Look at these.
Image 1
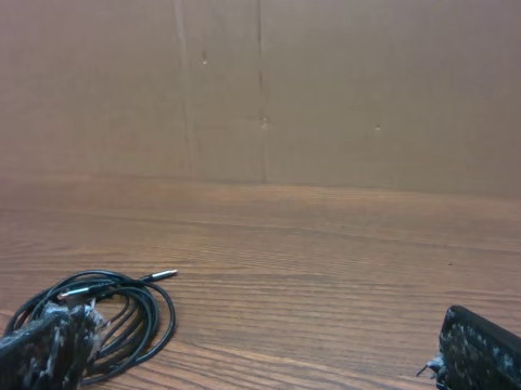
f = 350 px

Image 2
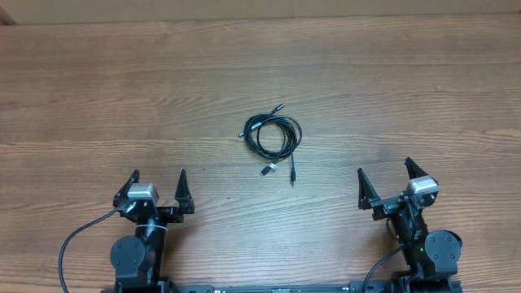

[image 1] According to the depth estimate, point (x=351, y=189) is 60.9 cm from the camera.
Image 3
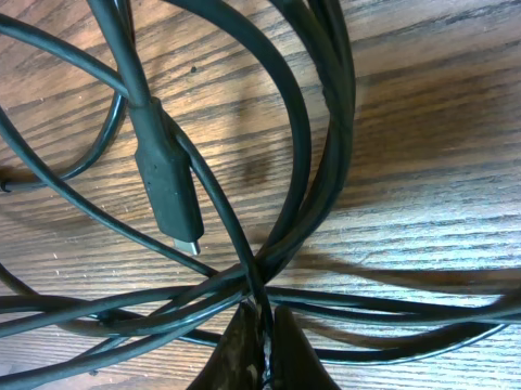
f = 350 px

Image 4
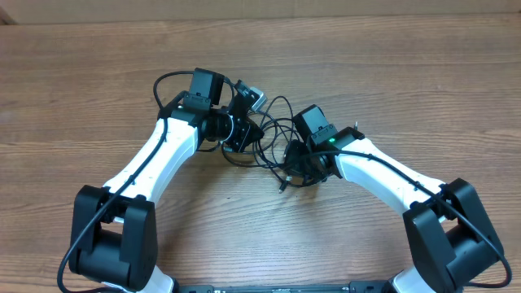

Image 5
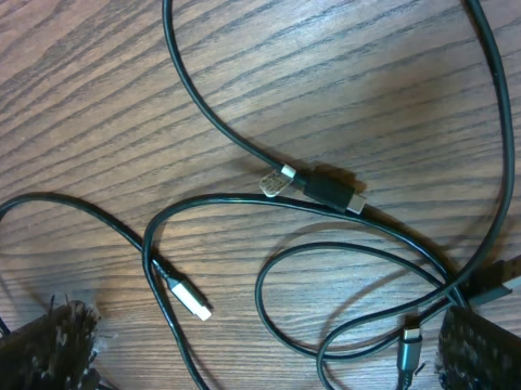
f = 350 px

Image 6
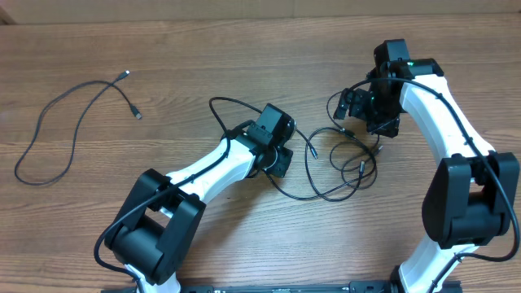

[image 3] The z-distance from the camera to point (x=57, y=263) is 18.6 cm.
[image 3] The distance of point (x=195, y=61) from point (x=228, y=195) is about 4.7 cm.
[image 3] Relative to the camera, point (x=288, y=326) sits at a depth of 7.8 cm.
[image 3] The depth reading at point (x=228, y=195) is 12.8 cm.
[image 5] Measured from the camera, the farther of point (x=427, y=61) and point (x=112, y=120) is point (x=112, y=120).
